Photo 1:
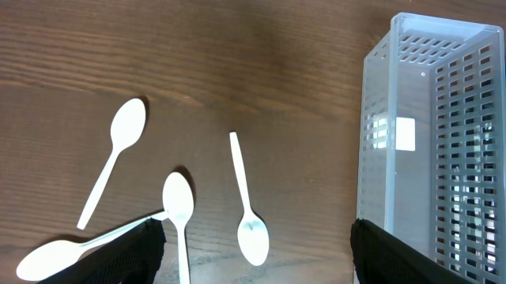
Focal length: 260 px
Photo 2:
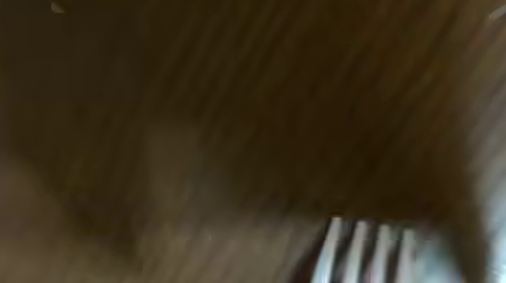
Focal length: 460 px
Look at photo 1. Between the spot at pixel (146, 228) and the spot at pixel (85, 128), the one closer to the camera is the spot at pixel (146, 228).
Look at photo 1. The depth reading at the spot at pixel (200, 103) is 33.4cm.
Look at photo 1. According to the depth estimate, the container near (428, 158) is 35.3cm from the camera.
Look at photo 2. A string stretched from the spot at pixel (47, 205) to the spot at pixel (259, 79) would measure 5.7cm.
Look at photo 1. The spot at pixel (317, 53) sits 35.8cm from the camera.
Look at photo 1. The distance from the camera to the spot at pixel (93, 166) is 31.3cm.
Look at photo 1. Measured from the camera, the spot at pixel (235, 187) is 32.6cm away.
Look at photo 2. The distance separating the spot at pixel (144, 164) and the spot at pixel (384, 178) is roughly 5.0cm.
